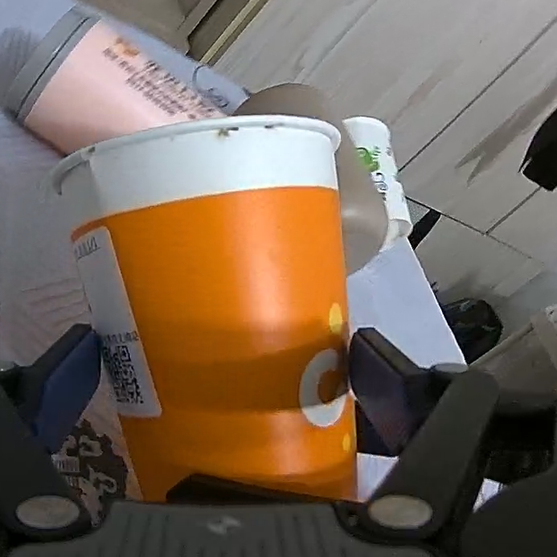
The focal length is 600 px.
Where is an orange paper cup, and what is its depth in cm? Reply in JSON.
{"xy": [230, 315], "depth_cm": 12.5}
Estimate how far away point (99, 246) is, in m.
0.13
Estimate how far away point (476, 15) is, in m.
0.74
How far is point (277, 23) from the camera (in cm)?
70.6
